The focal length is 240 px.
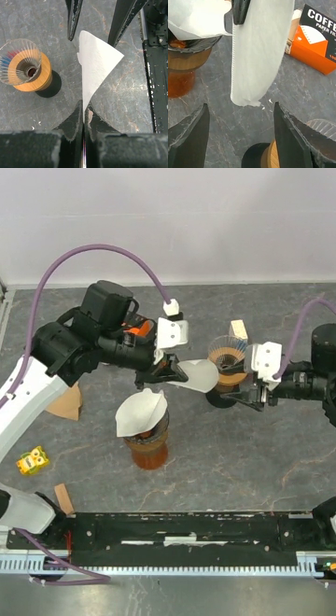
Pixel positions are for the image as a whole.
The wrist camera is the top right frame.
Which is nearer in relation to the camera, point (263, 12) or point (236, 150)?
point (263, 12)

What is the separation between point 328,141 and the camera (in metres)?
0.089

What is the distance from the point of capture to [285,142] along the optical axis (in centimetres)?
10.7

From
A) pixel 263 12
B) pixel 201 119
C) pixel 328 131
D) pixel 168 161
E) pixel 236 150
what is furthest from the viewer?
pixel 236 150

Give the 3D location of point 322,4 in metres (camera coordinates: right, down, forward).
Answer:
(0.213, -0.240, 0.719)

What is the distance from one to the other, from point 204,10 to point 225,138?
0.260m

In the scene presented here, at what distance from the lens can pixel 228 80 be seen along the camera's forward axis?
1.652ft

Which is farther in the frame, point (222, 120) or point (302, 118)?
point (302, 118)

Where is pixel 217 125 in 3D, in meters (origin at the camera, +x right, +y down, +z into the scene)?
(-0.068, 0.080, 0.458)

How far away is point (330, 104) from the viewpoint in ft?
1.913

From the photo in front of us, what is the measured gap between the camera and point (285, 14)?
5.93 inches

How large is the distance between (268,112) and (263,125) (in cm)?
3.2

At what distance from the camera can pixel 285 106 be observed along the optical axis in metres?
0.533

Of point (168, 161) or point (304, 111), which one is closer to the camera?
point (168, 161)

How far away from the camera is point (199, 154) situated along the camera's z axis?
0.372 ft

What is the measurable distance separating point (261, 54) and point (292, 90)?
0.405 metres

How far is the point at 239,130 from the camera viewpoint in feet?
1.546

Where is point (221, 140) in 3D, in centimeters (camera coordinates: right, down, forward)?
(-5.9, 10.9, 44.9)

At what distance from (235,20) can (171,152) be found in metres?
0.112

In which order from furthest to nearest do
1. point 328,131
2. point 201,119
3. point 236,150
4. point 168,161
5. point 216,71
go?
1. point 216,71
2. point 236,150
3. point 328,131
4. point 201,119
5. point 168,161

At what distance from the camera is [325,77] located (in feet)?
2.001

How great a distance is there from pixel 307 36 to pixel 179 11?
348mm

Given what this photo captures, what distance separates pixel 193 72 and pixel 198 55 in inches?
5.37
